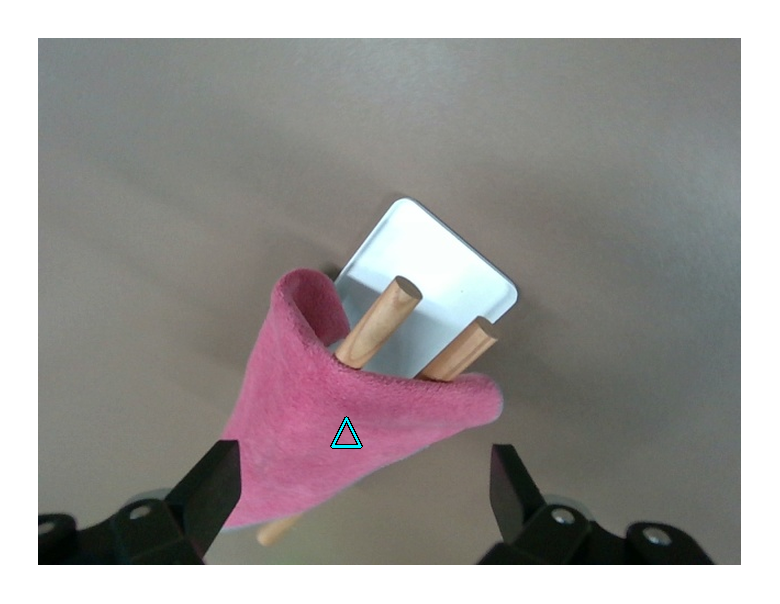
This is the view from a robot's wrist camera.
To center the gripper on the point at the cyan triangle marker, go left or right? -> In this image, the point at the cyan triangle marker sits on the gripper's left.
